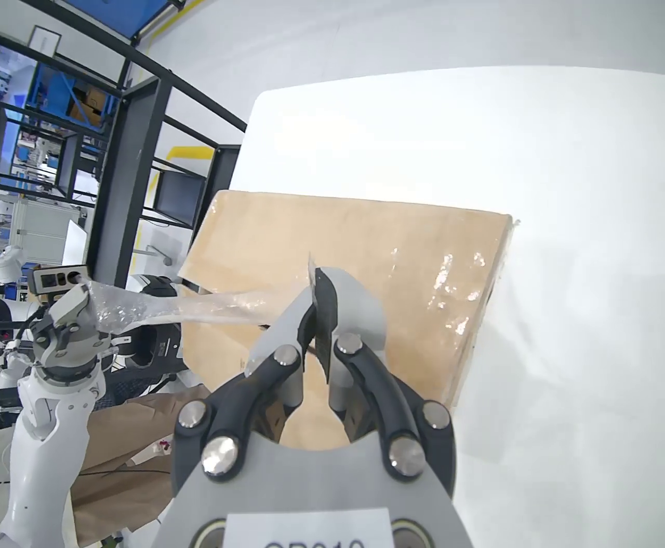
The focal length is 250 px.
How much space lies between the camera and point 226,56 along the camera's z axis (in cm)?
176.7

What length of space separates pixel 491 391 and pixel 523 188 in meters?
0.23

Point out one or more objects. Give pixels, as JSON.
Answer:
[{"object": "clear tape strip", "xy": [208, 303]}]

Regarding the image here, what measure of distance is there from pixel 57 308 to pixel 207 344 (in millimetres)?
154

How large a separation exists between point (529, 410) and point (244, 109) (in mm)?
1923

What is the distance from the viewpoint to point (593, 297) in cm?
22.6

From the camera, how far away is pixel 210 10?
2.05m

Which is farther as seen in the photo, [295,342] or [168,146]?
[168,146]

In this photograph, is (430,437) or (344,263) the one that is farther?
(344,263)

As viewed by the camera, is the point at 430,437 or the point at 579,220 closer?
the point at 430,437

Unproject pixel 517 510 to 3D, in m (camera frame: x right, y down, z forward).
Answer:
(0.200, 0.247, 0.241)

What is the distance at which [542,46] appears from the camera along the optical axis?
0.72 meters

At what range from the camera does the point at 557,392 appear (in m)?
0.24

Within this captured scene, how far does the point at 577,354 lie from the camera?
0.23 meters

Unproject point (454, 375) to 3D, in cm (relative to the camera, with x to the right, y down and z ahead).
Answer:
(7.2, 5.8, 14.1)

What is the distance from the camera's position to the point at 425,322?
15.4cm

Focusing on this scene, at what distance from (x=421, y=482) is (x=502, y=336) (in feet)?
0.90

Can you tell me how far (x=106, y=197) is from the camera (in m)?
0.69
